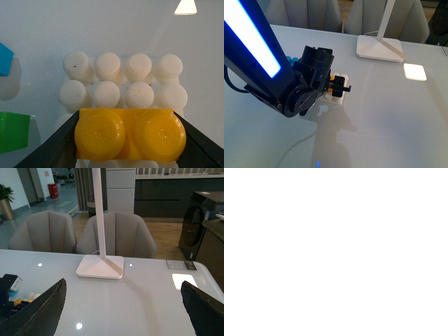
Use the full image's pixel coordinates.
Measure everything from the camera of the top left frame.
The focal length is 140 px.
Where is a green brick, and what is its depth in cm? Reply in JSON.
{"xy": [13, 131], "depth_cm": 11.4}
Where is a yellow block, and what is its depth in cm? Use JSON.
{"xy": [129, 135], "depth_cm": 8.0}
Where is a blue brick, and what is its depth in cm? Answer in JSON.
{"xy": [5, 59], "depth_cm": 15.2}
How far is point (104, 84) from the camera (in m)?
0.13
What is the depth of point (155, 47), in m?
0.17
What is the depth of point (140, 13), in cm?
19.1
